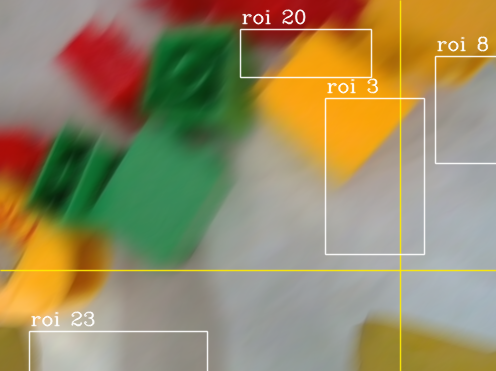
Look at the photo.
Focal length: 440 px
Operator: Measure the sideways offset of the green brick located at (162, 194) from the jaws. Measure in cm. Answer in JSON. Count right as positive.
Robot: {"right_cm": -0.9}
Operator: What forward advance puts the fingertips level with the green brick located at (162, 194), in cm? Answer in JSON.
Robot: {"answer_cm": 5.9}
